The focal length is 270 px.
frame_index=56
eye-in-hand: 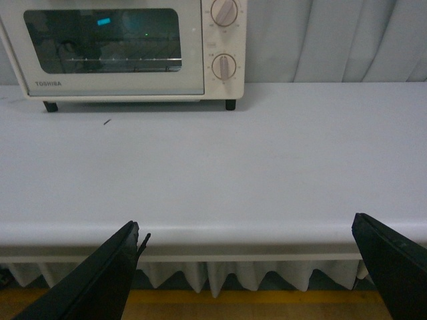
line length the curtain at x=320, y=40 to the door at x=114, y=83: 17.2 inches
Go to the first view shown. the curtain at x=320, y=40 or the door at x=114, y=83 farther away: the curtain
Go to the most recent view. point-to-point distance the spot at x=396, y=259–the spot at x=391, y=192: 10.8 inches
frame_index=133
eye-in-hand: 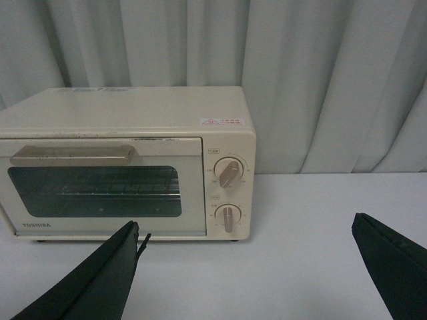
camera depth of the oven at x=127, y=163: 11.5 inches
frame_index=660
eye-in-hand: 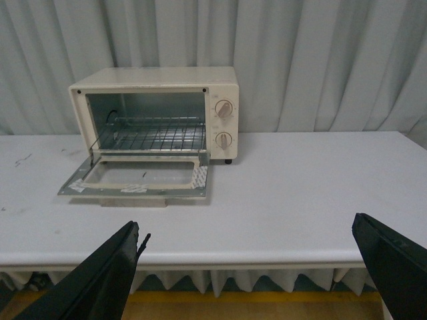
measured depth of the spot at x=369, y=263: 3.6 inches
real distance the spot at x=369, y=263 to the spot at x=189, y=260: 14.2 inches
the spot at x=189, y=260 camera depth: 16.5 inches
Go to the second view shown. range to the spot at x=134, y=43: 17.0 inches
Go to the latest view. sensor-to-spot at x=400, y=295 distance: 3.1 inches
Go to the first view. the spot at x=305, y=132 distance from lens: 17.3 inches
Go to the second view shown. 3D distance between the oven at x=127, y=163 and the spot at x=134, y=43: 9.6 inches
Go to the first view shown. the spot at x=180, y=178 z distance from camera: 13.0 inches
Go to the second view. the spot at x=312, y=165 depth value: 22.6 inches
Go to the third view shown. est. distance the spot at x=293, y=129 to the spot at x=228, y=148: 10.9 inches
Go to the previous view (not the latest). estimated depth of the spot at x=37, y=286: 14.4 inches
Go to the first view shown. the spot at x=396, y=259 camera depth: 3.1 inches
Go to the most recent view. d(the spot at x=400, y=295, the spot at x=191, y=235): 15.9 inches
